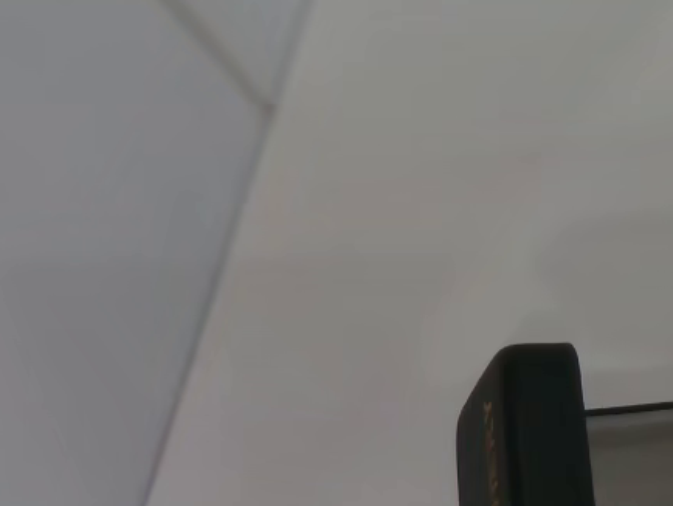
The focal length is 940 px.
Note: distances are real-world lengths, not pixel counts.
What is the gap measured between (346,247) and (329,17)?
161 millimetres

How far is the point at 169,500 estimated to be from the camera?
41.8cm

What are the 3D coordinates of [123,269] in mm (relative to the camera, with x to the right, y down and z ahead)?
(-93, 7, 413)

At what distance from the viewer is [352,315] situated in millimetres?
422

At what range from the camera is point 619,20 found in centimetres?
43.7

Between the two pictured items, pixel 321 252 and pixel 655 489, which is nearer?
pixel 655 489

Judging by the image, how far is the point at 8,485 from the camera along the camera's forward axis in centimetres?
35.6

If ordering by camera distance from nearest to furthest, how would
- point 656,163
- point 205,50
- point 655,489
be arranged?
point 655,489 → point 656,163 → point 205,50

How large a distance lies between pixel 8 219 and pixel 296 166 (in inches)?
6.65

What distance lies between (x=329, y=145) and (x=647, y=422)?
22.3 cm

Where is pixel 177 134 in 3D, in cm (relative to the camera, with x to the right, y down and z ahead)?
(-7.5, -5.6, 44.6)

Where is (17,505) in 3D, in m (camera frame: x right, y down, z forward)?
(-0.121, 0.096, 0.359)

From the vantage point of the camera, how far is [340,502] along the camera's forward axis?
37.8cm

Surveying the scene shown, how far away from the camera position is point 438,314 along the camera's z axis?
40.1 centimetres

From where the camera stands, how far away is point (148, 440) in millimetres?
425

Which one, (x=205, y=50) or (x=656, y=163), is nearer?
(x=656, y=163)

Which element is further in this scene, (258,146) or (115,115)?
(258,146)

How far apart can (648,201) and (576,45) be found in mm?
97

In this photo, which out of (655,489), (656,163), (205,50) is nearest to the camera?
(655,489)

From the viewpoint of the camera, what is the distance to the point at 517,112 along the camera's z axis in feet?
1.436

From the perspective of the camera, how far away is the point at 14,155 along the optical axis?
362mm

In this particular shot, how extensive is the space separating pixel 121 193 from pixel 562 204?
189mm

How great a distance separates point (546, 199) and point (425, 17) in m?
0.144
